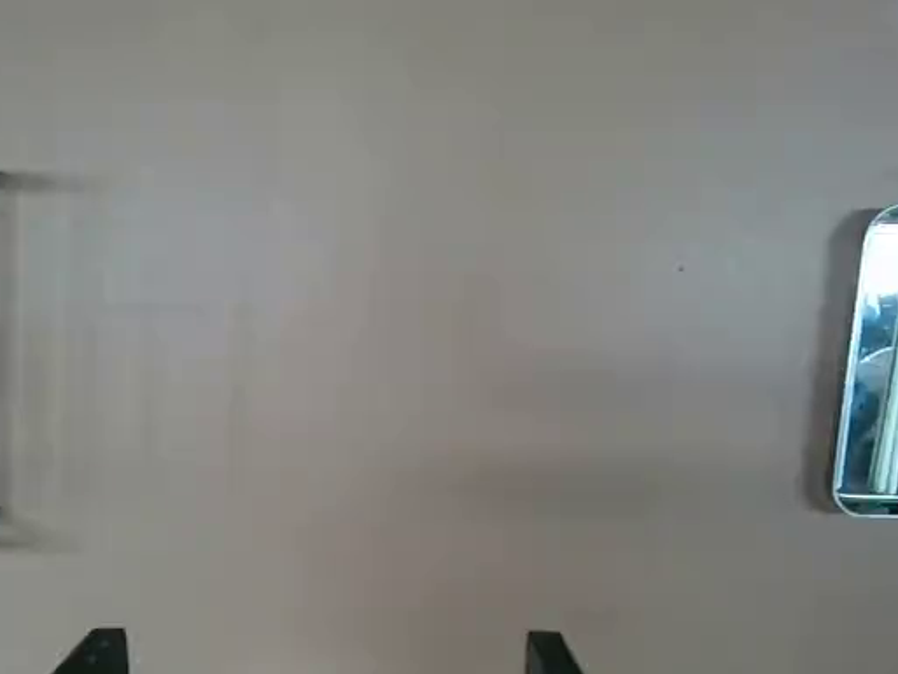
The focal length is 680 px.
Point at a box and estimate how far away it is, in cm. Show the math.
Location: (881, 359)
Edges: (876, 214), (876, 515)
Span in the image = 515 - 214 = 301 px
Real span ≈ 26.0 cm
Depth = focal length · real span / span in the image = 680 · 26.0 / 301 = 58.7 cm
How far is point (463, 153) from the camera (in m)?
0.567
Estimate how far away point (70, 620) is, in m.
0.643
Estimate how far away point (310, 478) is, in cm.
61.5
